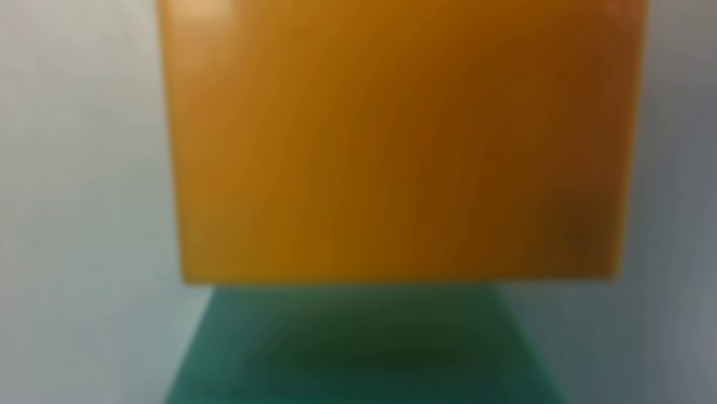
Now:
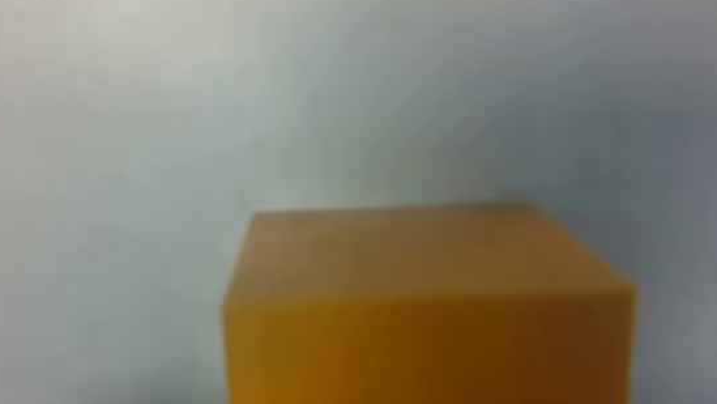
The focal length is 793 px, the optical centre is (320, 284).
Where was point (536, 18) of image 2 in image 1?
out of view
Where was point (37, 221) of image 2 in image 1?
out of view
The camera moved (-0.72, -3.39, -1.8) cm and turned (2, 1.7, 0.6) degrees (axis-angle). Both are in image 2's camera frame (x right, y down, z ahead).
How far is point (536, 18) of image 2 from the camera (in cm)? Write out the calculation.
In image 1: out of view, so can't triangulate
Depth by eye ≈ 10.6 cm
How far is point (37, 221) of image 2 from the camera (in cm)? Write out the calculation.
In image 1: out of view, so can't triangulate
Depth by eye ≈ 11.0 cm
